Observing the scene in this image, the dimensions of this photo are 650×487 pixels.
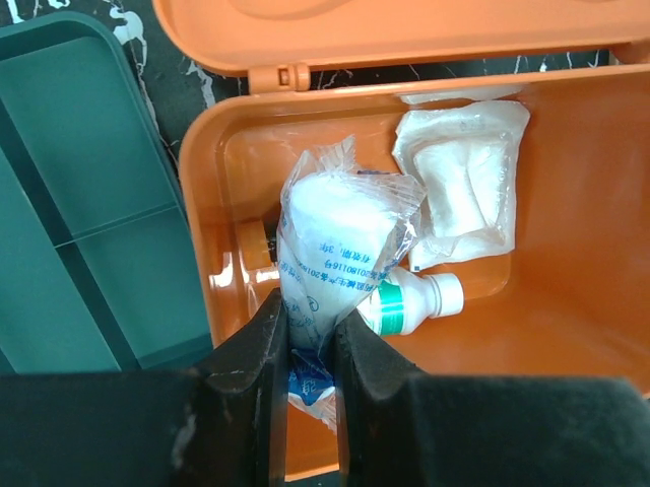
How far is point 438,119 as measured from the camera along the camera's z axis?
257 millimetres

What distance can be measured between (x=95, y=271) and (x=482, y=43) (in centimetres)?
24.9

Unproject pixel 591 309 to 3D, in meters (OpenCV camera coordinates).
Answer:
(0.162, 0.038, 0.233)

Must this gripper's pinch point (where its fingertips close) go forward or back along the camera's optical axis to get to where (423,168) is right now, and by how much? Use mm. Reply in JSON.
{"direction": "forward", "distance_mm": 100}

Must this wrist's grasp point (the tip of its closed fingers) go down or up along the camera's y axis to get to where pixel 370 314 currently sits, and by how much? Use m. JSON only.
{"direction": "down", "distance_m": 0.023}

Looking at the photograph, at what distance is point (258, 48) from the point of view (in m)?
0.136

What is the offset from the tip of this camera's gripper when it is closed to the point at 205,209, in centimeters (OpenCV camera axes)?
(-4.3, -3.3, 0.9)

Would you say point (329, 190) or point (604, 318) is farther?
point (604, 318)

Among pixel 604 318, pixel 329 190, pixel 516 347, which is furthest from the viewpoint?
pixel 516 347

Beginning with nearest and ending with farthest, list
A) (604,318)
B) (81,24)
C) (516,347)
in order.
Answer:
(81,24) → (604,318) → (516,347)

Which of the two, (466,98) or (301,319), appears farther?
(466,98)

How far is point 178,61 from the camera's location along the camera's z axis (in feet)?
0.762

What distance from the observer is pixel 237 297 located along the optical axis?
21.4 cm

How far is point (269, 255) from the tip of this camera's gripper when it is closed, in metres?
0.094

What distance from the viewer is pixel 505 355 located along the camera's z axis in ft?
0.792

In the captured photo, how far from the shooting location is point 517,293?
293 mm

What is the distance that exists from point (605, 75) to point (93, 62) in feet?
0.823

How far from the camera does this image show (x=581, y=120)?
219 mm

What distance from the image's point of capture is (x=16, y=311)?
0.832ft

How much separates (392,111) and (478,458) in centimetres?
25.0

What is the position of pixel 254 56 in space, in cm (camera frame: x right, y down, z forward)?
(-2.1, -6.4, 13.4)

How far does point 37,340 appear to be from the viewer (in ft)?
0.855

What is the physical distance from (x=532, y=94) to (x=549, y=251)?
0.332 ft

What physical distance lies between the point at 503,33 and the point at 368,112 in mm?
112

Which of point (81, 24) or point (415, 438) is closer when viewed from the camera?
point (415, 438)

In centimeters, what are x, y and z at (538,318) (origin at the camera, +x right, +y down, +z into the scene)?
(14.8, 4.8, 26.4)

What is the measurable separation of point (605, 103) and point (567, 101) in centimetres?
2.6
